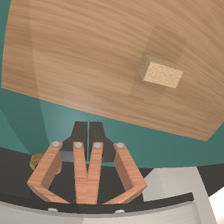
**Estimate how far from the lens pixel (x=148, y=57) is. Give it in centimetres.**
22.3

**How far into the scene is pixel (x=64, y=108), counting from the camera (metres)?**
0.288

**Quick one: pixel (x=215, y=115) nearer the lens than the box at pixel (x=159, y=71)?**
No.

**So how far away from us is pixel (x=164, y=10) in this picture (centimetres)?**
19.5

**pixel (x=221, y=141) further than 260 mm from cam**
Yes.

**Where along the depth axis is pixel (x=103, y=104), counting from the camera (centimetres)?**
29.2

